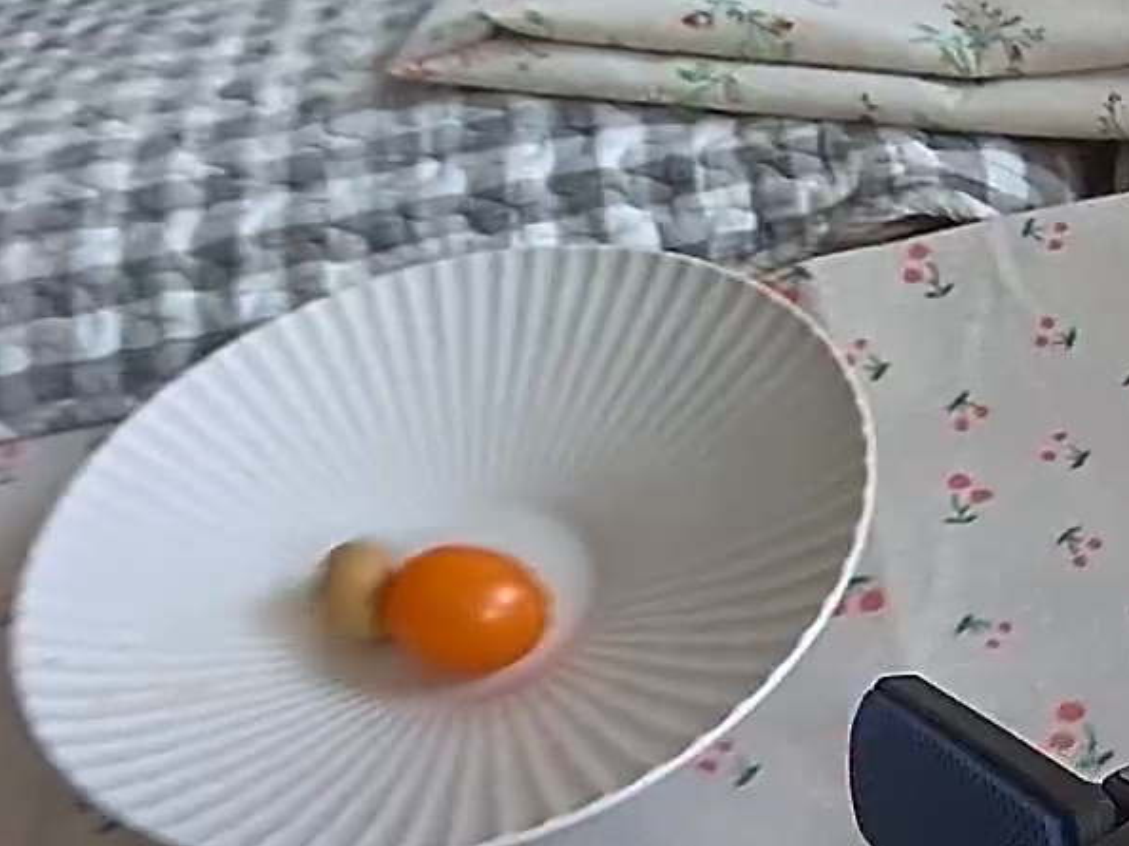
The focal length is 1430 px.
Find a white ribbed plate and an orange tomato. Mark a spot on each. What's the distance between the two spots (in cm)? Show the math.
White ribbed plate: pixel (630, 421), depth ≈ 37.8 cm
Orange tomato: pixel (470, 611), depth ≈ 33.2 cm
Difference in the image plane ≈ 6.2 cm
Depth difference = 37.8 - 33.2 = 4.6 cm
Total distance = sqrt(difference in the image plane^2 + depth difference^2) = sqrt(6.2^2 + 4.6^2) = 7.7 cm
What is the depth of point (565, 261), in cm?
41.5
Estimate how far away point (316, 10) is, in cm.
60.8
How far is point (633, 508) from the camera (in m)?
0.362
